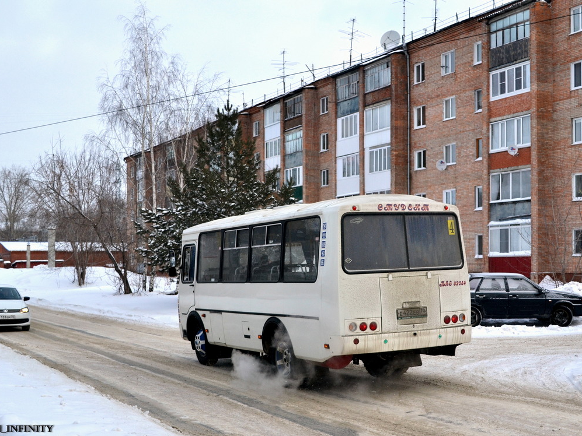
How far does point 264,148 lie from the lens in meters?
56.8

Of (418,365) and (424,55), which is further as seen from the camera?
(424,55)

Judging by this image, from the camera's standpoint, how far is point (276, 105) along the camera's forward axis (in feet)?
182

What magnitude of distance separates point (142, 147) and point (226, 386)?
30.0m

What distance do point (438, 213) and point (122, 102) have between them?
107 ft

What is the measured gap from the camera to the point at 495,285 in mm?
20577

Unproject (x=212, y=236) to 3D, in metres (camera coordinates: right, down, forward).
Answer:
(-1.59, 0.38, 13.28)

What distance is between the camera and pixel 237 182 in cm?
2520

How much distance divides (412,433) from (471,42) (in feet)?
116

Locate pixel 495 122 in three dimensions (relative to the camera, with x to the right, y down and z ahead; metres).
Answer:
(11.57, -5.39, 37.01)

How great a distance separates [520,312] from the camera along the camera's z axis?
20322 mm

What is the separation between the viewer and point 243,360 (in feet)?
40.0

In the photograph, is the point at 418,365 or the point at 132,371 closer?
the point at 418,365

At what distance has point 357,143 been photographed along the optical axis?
46.6 meters

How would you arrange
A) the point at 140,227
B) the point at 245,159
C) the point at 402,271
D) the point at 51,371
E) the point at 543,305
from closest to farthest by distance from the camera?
the point at 402,271
the point at 51,371
the point at 543,305
the point at 245,159
the point at 140,227

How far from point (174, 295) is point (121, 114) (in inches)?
469

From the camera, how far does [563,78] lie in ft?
112

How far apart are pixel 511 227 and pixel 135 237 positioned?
69.2 feet

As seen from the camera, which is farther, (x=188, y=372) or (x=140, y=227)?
(x=140, y=227)

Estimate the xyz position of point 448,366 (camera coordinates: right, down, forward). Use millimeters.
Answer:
(2937, 2779, 12220)

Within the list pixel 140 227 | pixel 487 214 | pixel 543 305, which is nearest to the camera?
pixel 543 305

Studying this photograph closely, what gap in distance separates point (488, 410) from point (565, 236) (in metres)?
24.8

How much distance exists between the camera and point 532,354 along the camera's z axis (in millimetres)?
13884
